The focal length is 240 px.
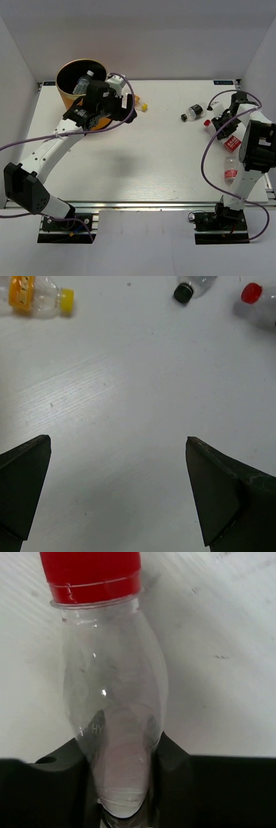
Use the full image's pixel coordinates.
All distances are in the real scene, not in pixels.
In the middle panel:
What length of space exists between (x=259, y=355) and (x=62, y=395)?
1.249 ft

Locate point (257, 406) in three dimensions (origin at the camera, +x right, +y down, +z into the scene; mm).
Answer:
(226, -15, 470)

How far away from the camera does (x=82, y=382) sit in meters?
0.384

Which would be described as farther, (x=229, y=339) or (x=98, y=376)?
(x=229, y=339)

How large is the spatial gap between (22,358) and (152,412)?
22.3 centimetres

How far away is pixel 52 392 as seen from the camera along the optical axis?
1.214 ft

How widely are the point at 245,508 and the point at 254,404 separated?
1.436 feet

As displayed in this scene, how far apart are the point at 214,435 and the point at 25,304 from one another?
371 millimetres

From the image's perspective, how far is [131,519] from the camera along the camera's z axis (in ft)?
1.249

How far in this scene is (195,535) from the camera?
0.408 metres

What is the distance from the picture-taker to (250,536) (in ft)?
0.239

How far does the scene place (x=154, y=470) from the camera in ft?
1.314

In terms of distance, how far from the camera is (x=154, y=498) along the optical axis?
39.5cm

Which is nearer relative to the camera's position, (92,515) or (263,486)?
(263,486)

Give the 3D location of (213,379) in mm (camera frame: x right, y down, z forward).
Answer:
(137, -63, 451)

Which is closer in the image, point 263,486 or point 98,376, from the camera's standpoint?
point 263,486

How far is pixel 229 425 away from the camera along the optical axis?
1.472ft
